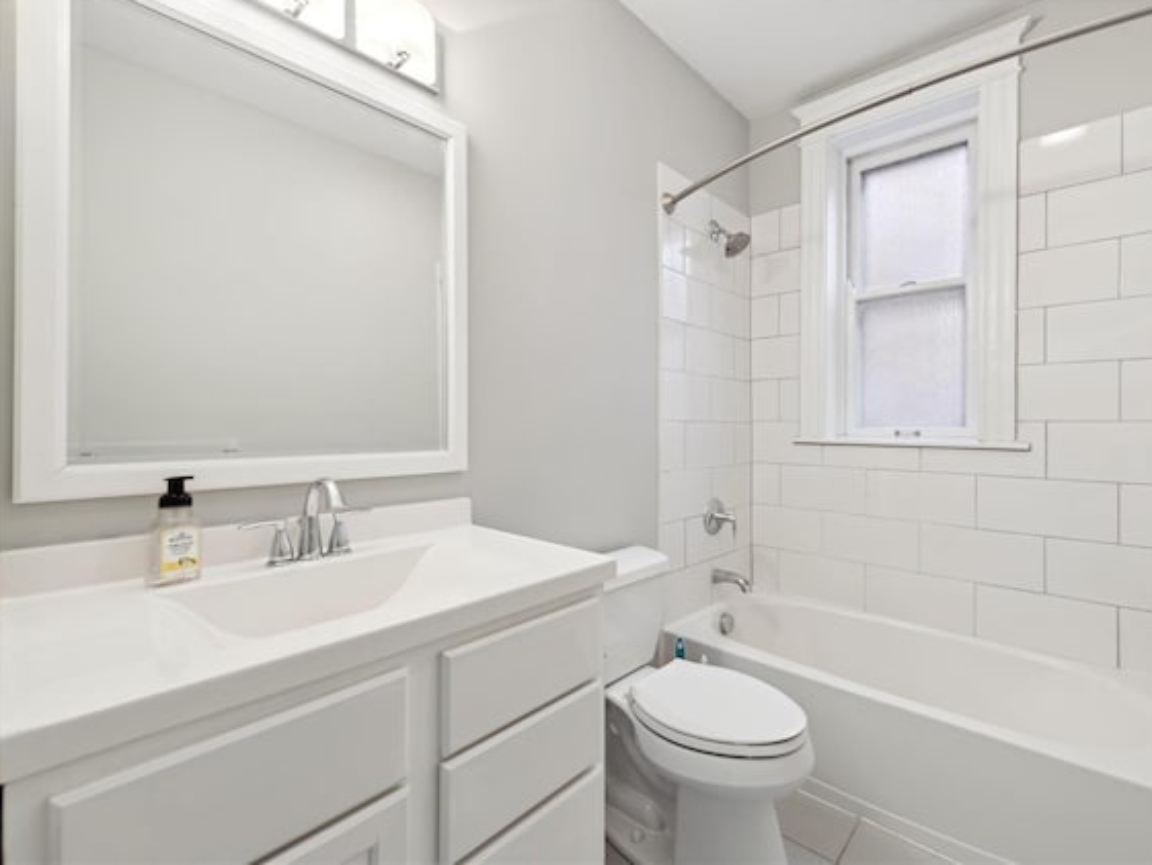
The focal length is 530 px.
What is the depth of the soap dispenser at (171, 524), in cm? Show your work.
Edge pixels: (174, 475), (174, 583)
Real size ~ 16.4 cm
Size in pixels = 583 - 475 = 108 px
Depth = focal length * real size / size in pixels = 530 * 16.4 / 108 = 80.5 cm
